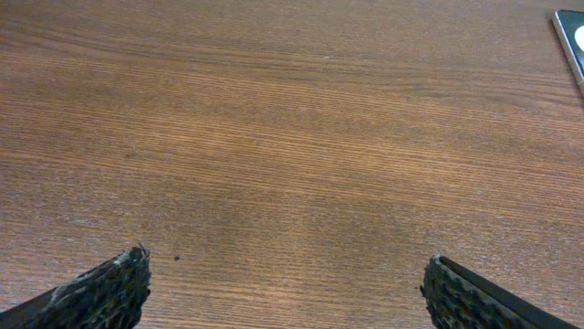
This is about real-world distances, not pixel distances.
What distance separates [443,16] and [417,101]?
0.404ft

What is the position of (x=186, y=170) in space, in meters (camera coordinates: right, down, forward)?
(-0.075, 0.004, 0.211)

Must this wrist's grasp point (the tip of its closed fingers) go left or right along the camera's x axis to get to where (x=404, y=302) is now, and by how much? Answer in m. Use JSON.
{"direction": "right", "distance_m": 0.069}

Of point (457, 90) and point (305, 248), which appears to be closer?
point (305, 248)

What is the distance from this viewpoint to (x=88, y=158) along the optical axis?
21.2 cm

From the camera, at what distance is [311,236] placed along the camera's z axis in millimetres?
193

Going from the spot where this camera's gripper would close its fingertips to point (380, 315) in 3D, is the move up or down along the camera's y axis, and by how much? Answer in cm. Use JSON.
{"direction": "down", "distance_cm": 5.5}

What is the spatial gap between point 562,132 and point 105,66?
387 millimetres

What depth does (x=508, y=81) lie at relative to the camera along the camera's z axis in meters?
0.264

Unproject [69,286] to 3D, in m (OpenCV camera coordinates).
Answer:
(-0.053, 0.029, 0.069)

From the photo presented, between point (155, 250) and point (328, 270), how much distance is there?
109 mm

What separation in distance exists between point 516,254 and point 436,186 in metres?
0.065

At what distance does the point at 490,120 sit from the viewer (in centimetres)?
24.3

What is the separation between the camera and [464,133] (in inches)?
9.27

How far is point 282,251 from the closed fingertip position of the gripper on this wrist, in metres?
0.095

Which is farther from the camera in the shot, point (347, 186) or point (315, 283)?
point (347, 186)

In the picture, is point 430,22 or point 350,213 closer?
point 350,213

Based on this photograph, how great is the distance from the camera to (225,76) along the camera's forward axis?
25.2cm

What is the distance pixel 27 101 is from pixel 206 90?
139 mm

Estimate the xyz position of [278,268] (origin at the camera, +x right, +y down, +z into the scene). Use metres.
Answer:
(-0.009, 0.064, 0.183)

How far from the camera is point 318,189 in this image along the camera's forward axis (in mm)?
208

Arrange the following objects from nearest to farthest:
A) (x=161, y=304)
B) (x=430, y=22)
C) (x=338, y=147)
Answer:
(x=161, y=304) → (x=338, y=147) → (x=430, y=22)

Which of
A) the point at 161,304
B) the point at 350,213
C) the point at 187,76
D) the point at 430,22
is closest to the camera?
the point at 161,304

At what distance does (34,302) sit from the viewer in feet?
0.206

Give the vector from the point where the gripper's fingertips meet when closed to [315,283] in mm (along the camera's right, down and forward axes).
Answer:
(15, 39, 85)

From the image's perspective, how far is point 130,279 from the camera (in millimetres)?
89
